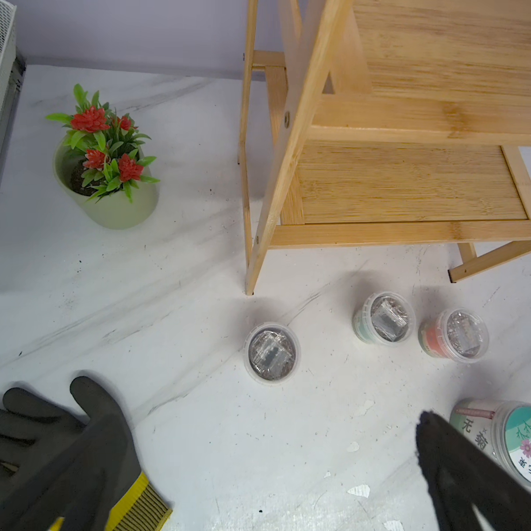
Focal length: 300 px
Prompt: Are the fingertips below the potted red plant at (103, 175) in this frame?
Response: yes

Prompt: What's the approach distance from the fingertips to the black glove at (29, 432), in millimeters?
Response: 152mm

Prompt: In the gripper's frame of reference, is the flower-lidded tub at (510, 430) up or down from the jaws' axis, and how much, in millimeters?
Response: 231mm down

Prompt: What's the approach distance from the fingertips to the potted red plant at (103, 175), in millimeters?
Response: 279mm

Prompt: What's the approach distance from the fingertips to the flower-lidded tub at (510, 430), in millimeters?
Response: 163mm

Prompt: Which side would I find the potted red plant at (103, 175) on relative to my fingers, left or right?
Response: left

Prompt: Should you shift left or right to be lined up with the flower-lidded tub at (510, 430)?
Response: right

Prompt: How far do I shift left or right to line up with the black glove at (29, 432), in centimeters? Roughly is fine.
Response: 27cm to the left

